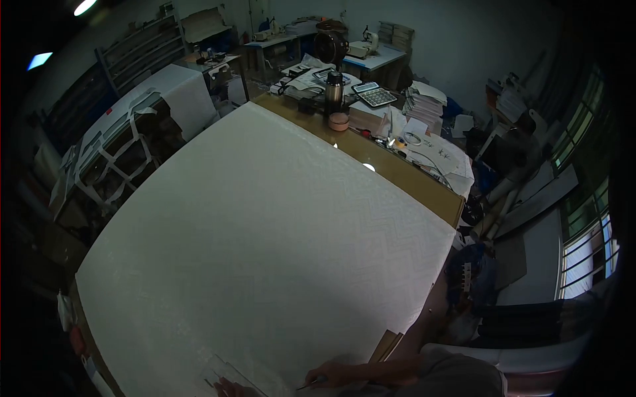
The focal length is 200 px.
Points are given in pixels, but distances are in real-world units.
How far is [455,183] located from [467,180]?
99 mm

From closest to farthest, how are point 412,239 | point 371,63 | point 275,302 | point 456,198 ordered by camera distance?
1. point 275,302
2. point 412,239
3. point 456,198
4. point 371,63

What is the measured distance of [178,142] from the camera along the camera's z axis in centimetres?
164.3

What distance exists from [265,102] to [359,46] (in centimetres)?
171.2

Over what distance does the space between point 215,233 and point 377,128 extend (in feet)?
2.62

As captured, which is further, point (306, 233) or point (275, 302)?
point (306, 233)

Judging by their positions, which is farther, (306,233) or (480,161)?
(480,161)

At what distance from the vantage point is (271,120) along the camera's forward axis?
2.973 feet

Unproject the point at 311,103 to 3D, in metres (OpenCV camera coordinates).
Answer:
(-0.016, -0.460, 0.961)

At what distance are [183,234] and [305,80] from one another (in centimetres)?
95.1

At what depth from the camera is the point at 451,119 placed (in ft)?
8.22

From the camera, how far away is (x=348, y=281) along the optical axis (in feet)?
1.79

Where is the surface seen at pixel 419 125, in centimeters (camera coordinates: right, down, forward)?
(58.8, -37.9, 98.3)

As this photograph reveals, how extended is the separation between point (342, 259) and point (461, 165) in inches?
30.12

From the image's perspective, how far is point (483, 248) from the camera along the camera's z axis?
49.63 inches

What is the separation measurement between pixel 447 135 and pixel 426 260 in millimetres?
1998

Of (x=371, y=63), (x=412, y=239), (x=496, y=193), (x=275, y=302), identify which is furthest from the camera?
(x=371, y=63)

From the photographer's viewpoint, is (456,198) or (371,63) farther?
(371,63)

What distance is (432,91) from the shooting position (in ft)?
4.42

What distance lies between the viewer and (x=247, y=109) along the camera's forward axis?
97.5 cm

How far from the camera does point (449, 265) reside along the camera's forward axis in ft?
4.46

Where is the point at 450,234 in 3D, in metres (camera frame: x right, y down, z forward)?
(0.496, 0.151, 0.613)

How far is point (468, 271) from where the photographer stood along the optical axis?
1189 millimetres
